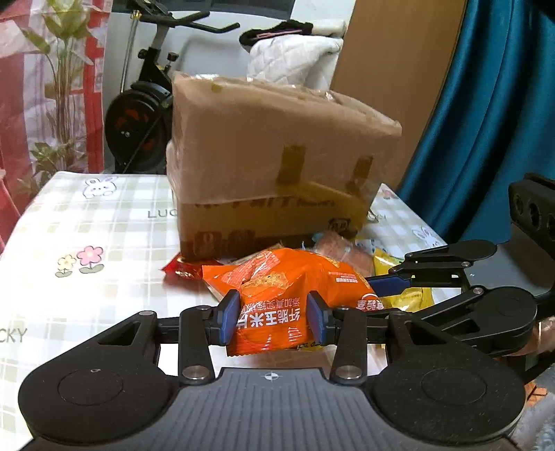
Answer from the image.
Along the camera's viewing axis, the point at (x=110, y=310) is 251 mm out.
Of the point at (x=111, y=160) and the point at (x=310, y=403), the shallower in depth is the point at (x=310, y=403).
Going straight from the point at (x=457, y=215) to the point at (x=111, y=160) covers 1686 mm.
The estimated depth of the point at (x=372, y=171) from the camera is 356 mm.
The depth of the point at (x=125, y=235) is 348 mm.
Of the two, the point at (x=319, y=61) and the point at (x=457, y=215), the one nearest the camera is the point at (x=457, y=215).
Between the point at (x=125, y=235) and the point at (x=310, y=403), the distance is 380 mm.
